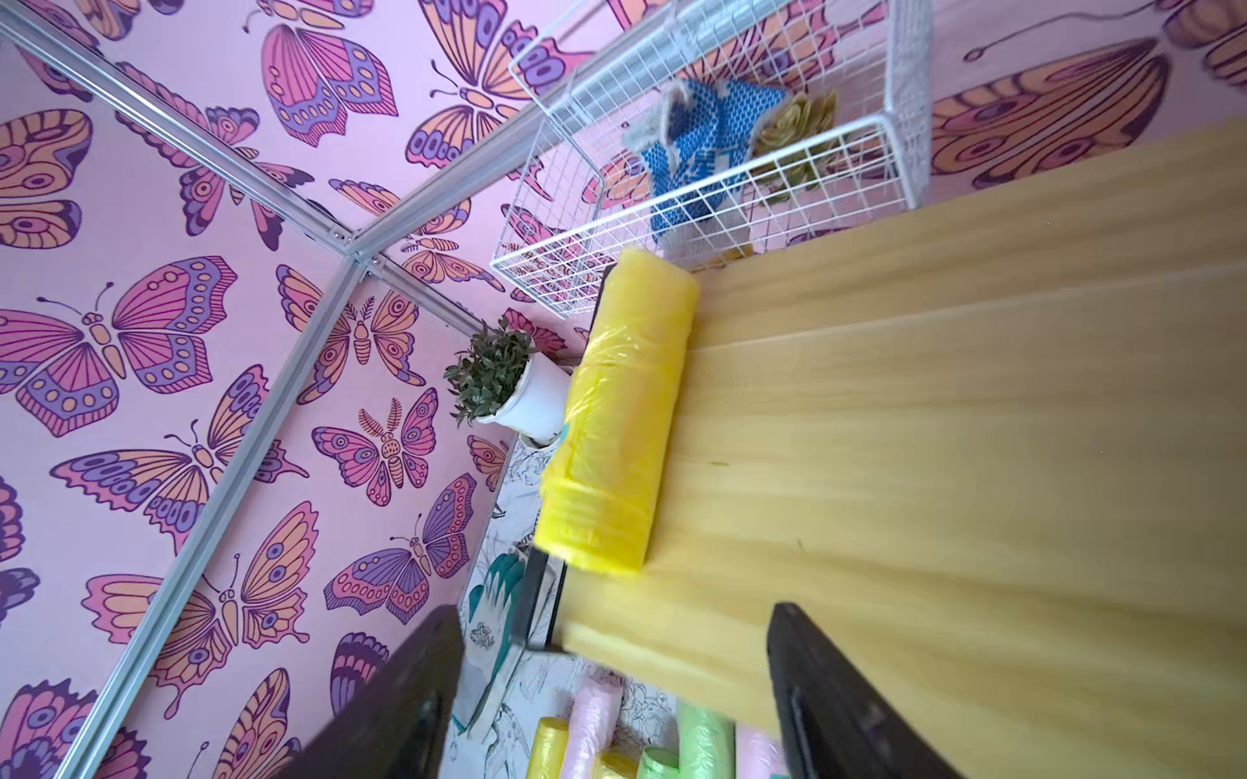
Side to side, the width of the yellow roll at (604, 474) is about 4.9 cm.
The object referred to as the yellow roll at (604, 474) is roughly 14.1 cm long.
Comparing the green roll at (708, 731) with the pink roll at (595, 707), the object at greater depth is the pink roll.
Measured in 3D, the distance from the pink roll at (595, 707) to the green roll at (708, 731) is 14.1 cm.
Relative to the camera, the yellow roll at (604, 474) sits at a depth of 18.0 cm.
